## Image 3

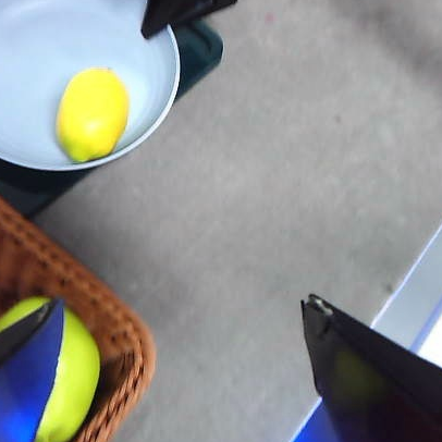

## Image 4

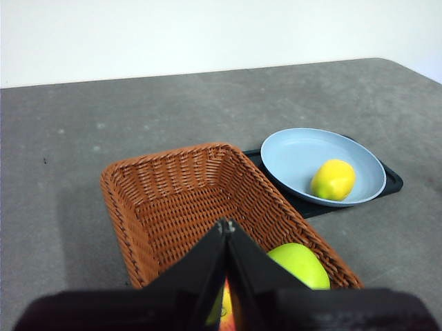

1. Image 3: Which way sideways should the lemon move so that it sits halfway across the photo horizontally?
Right
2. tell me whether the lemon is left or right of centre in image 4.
Right
